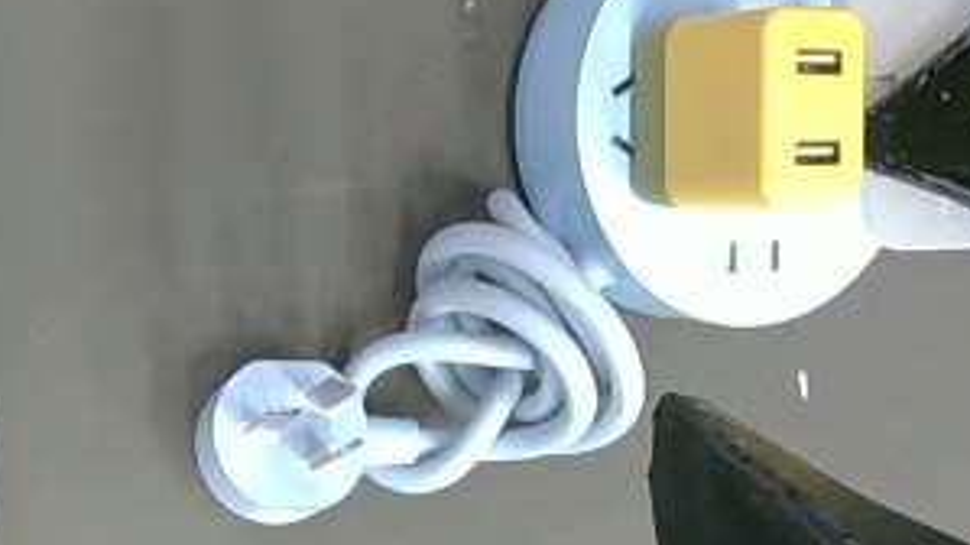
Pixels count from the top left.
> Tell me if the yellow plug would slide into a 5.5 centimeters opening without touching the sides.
yep
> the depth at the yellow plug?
24.8 centimeters
